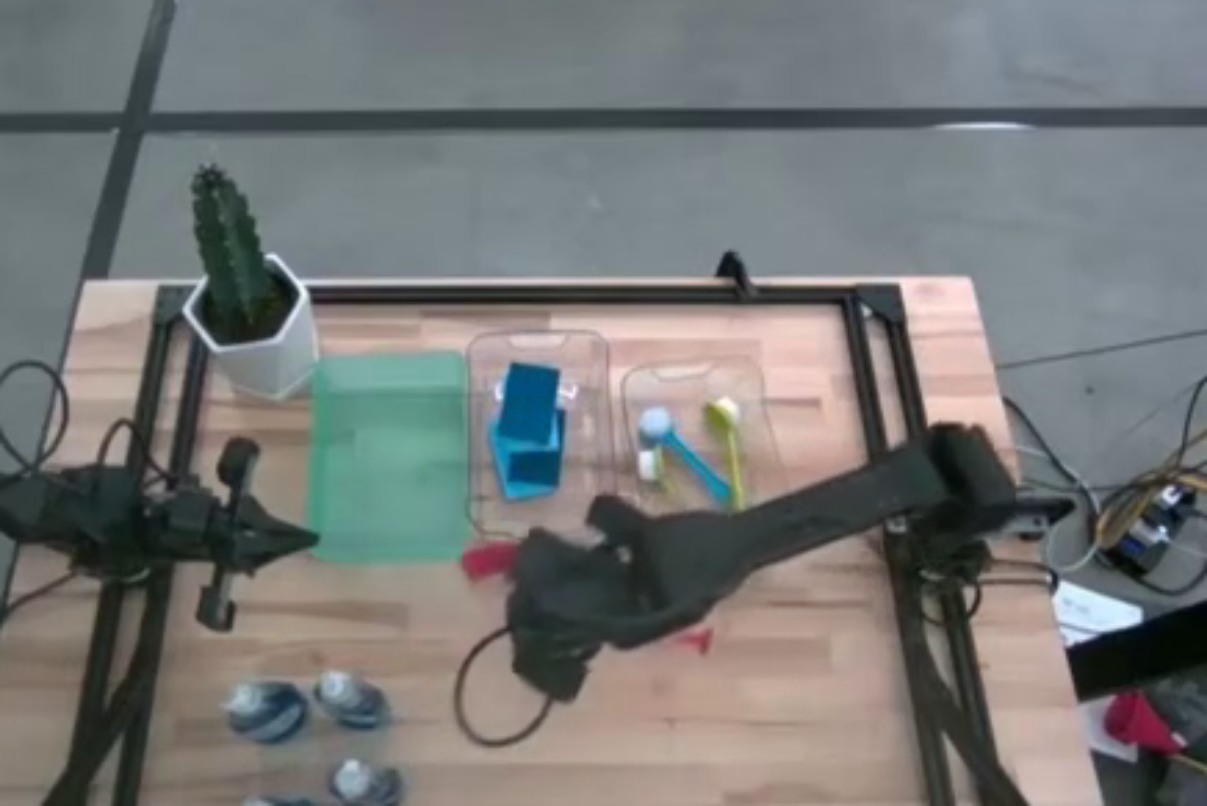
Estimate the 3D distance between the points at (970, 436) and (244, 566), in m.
0.65
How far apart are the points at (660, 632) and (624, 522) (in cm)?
18.2
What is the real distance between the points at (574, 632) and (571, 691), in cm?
13.4
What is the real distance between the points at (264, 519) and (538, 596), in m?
0.33
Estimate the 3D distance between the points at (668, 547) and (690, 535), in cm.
1.8
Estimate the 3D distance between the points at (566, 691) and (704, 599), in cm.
19.7
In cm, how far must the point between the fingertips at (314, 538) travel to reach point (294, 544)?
2.0
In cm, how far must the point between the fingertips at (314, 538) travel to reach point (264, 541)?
4.7
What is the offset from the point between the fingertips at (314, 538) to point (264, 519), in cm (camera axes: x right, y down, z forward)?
-4.8, -2.0, -0.5
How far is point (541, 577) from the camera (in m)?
0.76
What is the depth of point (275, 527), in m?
0.86
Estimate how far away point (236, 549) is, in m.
0.83
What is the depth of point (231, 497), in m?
0.87
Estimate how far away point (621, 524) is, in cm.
81.5
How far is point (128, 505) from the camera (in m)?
0.81
